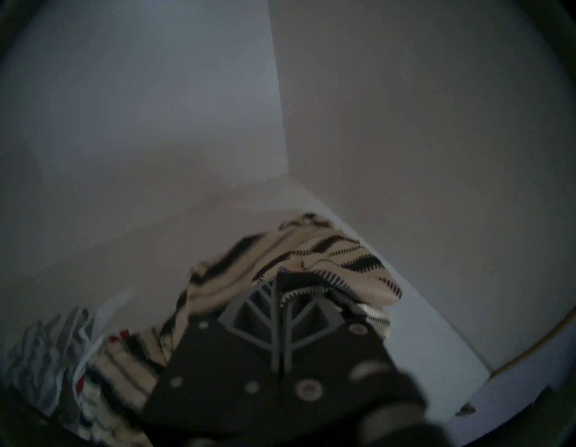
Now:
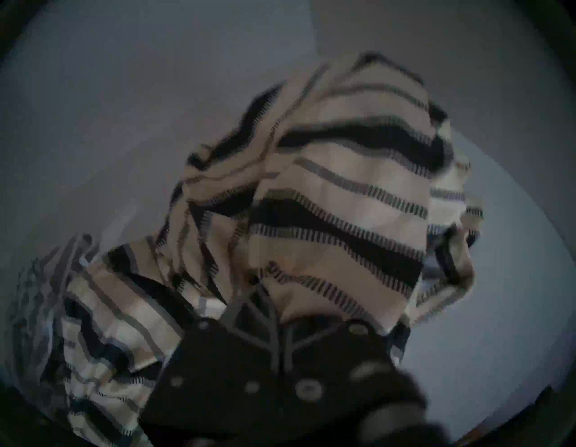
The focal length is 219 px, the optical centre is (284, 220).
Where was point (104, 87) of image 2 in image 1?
[111, 177]
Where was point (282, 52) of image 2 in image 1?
[261, 169]
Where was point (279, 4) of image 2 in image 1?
[262, 134]
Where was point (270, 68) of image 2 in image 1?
[251, 179]
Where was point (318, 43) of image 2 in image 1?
[289, 164]
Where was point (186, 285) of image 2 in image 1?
hidden
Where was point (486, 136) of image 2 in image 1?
[399, 259]
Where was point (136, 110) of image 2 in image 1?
[135, 200]
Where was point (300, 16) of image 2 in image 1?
[277, 143]
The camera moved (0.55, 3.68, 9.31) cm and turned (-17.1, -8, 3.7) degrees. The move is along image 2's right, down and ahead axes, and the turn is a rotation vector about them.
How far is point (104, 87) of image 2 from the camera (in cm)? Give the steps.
In image 1: (111, 177)
Lens distortion: too large to triangulate
Estimated depth ≈ 28.3 cm
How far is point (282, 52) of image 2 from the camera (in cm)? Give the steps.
In image 1: (261, 169)
Lens distortion: too large to triangulate
Estimated depth ≈ 35.9 cm
